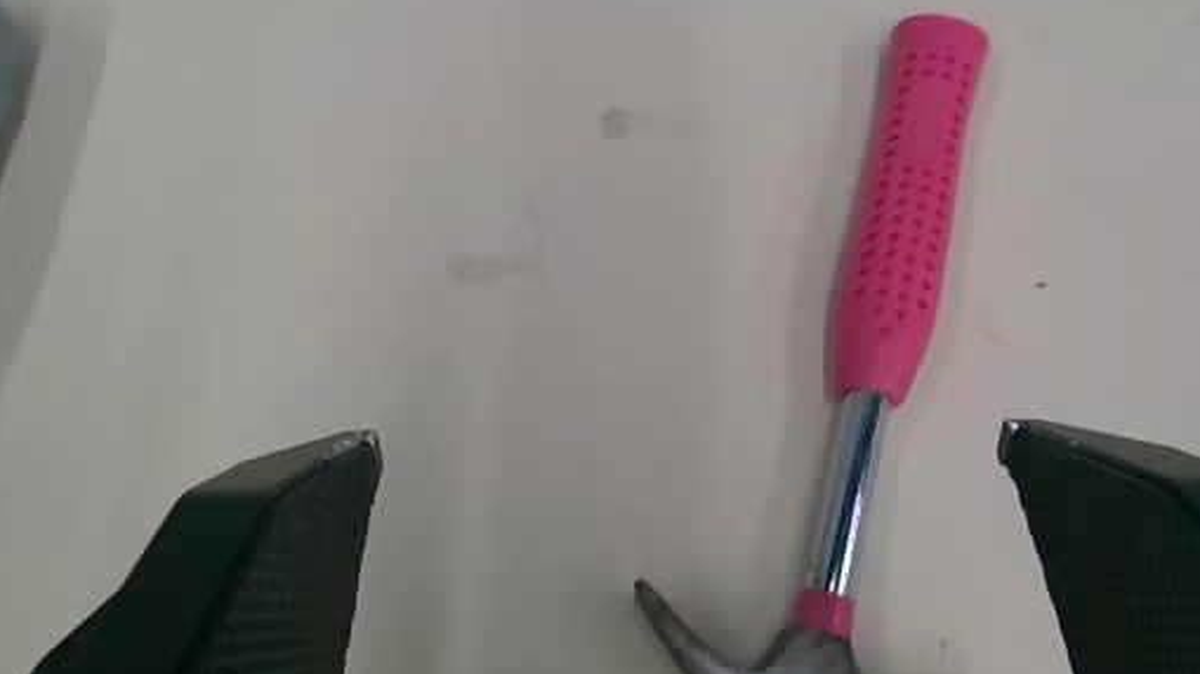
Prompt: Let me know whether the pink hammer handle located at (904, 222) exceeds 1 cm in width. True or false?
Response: true

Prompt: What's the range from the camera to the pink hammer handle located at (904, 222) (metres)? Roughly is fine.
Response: From where the picture was taken, the pink hammer handle located at (904, 222) is about 0.22 m away.

